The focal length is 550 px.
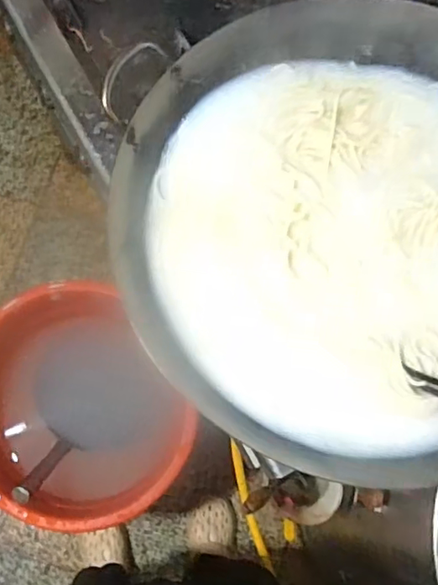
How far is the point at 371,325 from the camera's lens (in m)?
0.612

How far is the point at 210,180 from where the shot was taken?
0.652 metres

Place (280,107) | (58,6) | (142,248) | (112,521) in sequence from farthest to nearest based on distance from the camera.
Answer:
(112,521) → (58,6) → (280,107) → (142,248)

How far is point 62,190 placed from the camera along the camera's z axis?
5.012 feet

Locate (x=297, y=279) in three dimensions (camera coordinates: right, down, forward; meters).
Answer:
(0.081, -0.011, 0.626)

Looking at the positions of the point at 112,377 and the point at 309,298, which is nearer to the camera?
the point at 309,298

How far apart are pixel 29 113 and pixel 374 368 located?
1.391 m

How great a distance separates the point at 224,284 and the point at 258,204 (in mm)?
103

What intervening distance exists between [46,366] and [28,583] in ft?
1.937

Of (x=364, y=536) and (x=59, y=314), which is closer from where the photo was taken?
(x=364, y=536)

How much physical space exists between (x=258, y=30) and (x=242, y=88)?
0.062 m

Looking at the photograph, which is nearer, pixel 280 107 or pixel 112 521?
pixel 280 107

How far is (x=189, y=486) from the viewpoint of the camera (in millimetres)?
1364

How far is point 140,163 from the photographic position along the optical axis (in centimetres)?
62.2

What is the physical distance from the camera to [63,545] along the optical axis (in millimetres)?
1297

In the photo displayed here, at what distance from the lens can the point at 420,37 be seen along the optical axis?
0.716 metres

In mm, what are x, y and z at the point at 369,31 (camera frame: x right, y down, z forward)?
(169, -302, 718)

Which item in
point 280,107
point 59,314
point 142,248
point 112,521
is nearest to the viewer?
point 142,248

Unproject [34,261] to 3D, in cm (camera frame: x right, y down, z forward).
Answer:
(-52.1, -8.3, 149.3)

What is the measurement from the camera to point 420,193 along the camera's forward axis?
677mm

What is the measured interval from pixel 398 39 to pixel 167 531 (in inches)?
44.76

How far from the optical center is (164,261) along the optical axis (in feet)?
2.003

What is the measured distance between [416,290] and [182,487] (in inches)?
36.77
